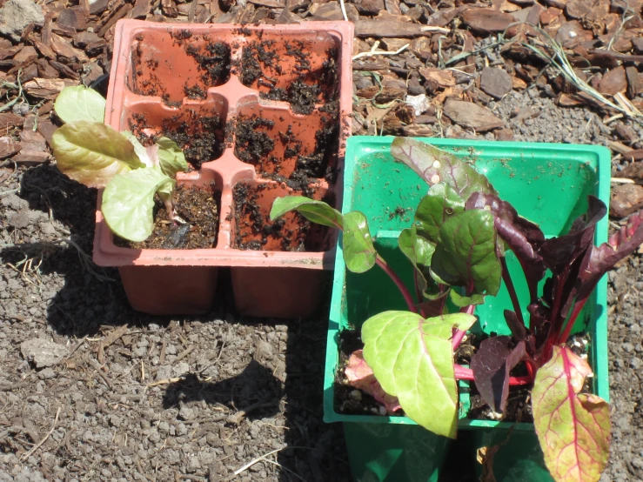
Verify: the green leaf near column 417, row 364 has smaller depth from the camera than point column 193, row 392. (yes/no)
yes

Which is the far one, the seedling near column 114, row 163 or the wood chip near column 388, row 29?
the wood chip

please estimate depth for the six-cell seed tray near column 235, row 156
Use centimeters.
roughly 68.4 centimeters

how far past the purple leaf near column 515, row 236 is point column 292, row 185, depth-wise
Use centimeters.
roughly 12.9 centimeters

How far does the camera sit from point column 141, row 329 (centimeters)?
roughly 69.3 centimeters

For the log: distance between point column 193, row 392 and the seedling near column 114, row 163 (centimeters)?
roughly 15.0 centimeters

What's the distance to point column 159, row 61 from the camera position (centimeters)?
roughly 72.5 centimeters

